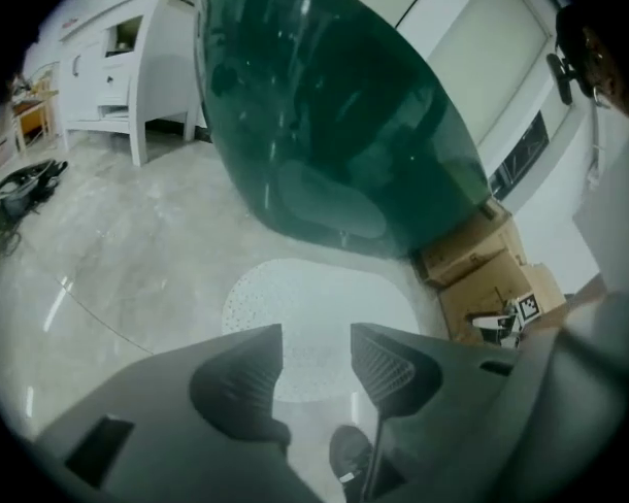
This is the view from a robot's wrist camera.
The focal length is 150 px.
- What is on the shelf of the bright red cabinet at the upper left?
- The cabinet is white, not red.
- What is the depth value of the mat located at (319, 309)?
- 411 mm
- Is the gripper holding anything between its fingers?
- No, there is nothing between the gripper's fingers.
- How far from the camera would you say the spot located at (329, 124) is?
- 226 mm
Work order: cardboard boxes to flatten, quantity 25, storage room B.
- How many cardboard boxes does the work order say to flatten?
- 25 boxes
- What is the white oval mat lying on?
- The floor.
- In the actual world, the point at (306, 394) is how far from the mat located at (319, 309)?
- 212 mm
